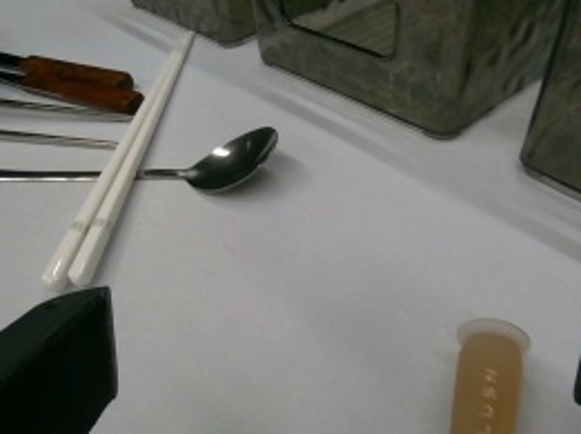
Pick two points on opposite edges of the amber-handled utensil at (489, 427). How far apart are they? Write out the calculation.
Physical span ≈ 1.5 cm
Edges: (452, 424), (512, 430)
Apparent span = √((512 − 452)² + (430 − 424)²) = 60 px
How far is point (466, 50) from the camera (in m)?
0.20
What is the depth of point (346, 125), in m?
0.25
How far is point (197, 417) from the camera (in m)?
0.15
